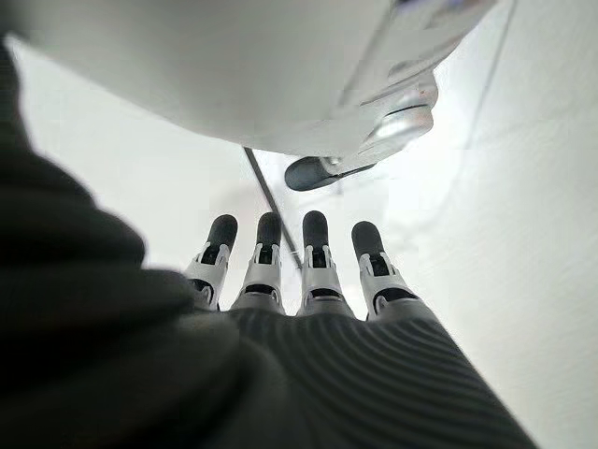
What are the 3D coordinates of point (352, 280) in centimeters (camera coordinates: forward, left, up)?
(62.1, -17.4, -11.9)

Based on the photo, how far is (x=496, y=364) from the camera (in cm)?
57.4

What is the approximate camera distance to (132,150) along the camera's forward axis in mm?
448

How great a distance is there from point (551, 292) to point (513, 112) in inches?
13.22

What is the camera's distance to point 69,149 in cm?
42.6

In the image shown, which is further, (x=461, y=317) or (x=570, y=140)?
(x=461, y=317)

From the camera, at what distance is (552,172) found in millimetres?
460

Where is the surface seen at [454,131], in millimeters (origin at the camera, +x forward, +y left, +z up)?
(488, -315, 168)

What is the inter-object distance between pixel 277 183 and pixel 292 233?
10.9cm

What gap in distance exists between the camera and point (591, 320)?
1.625 feet

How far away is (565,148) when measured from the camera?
44.6 cm

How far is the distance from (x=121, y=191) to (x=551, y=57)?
2.354ft

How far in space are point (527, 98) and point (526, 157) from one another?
0.095 metres

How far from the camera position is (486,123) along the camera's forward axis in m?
0.472

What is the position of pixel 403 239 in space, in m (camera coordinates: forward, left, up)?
(0.565, -0.260, -0.026)

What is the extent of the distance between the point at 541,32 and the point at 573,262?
0.389 metres

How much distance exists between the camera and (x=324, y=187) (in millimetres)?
580

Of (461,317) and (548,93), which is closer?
(548,93)

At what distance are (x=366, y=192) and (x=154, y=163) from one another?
0.397 metres

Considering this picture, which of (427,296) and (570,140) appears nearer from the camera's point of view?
(570,140)

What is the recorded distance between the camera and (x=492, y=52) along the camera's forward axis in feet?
1.448
